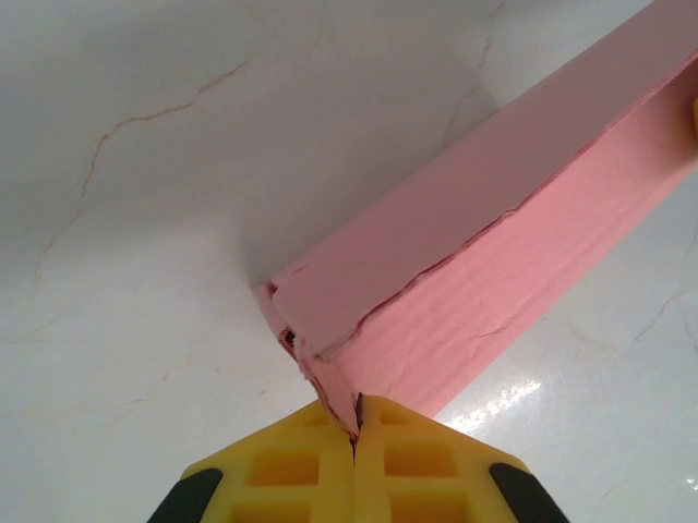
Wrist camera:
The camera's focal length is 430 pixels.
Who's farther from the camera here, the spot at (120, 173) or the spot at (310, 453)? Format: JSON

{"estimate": "spot at (120, 173)"}

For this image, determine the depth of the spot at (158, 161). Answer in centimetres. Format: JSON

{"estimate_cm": 18.3}

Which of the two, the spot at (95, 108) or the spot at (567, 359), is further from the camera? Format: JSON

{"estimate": "spot at (567, 359)"}

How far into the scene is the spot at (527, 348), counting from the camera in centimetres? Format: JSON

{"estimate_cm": 22.5}

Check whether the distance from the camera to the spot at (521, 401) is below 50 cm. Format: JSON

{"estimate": true}

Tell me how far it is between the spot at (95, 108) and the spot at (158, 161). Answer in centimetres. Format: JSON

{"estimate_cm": 3.3}

